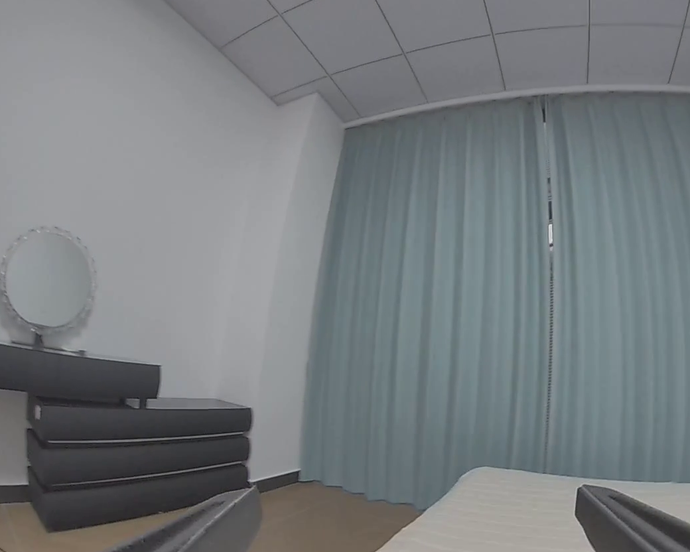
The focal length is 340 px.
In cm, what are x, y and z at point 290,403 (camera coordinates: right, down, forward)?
(-39.7, 86.0, 227.8)

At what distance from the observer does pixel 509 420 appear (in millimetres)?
1620

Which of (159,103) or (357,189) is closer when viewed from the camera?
(159,103)

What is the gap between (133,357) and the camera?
5.902 ft

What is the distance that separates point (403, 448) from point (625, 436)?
1290mm

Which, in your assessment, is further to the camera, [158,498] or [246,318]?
[246,318]

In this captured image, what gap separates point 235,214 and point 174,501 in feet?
6.053

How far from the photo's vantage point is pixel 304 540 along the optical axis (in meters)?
1.349

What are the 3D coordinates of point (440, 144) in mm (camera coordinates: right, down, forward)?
(670, -994, 2441)

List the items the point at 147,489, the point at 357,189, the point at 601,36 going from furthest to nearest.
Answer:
the point at 357,189, the point at 601,36, the point at 147,489

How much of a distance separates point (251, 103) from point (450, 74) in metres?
1.490

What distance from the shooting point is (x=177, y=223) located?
2108mm

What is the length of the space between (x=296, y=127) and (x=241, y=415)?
82.46 inches

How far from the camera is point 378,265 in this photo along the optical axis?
2.393 m

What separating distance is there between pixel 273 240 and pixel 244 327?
1.981 feet

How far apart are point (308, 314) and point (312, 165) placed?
1113 millimetres

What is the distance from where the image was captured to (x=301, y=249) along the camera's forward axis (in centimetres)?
249.3

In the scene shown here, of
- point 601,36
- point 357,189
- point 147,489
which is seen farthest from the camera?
point 357,189

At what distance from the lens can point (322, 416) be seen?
7.453ft

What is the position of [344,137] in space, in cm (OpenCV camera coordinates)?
(-3.1, -121.5, 298.1)

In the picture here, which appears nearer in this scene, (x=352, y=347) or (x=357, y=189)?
(x=352, y=347)

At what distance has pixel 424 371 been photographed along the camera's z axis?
77.93 inches

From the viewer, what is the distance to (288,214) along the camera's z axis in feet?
7.879
